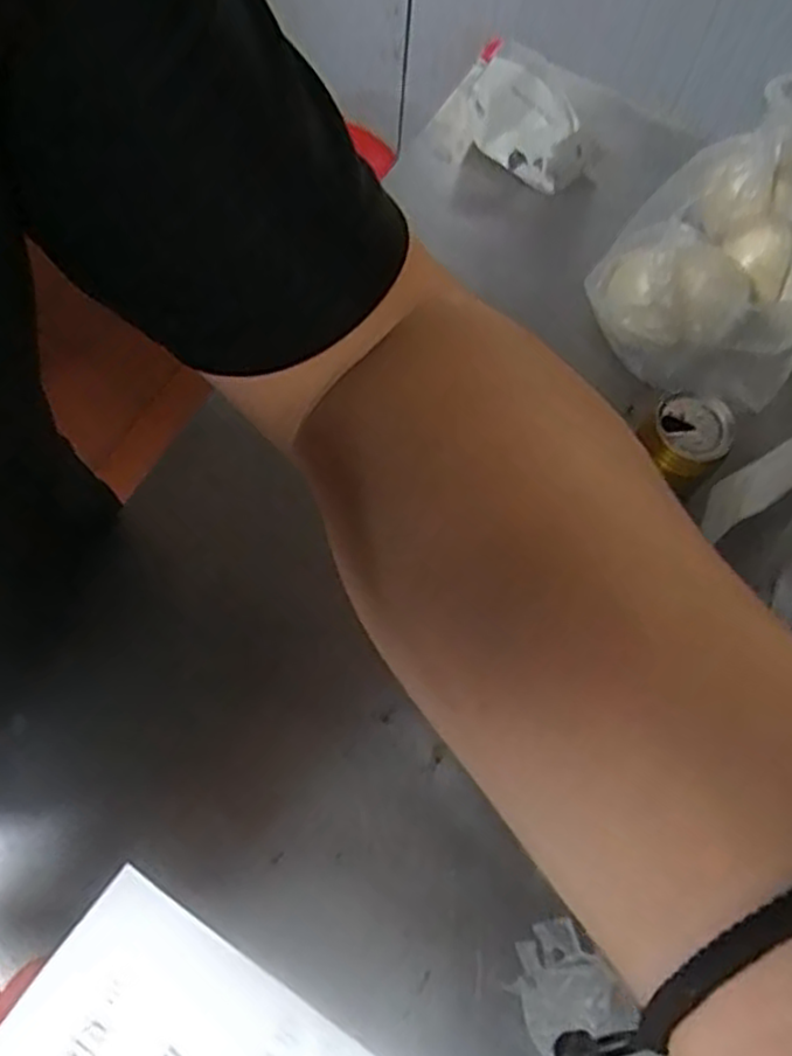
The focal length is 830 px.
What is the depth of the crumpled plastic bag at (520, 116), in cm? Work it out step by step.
Opposite edges: (471, 91), (582, 168)
Physical span ≈ 12.3 cm
Span in the image = √((582 - 471)² + (168 - 91)²) = 135 px
Depth = focal length · physical span / span in the image = 830 · 12.3 / 135 = 75.6 cm
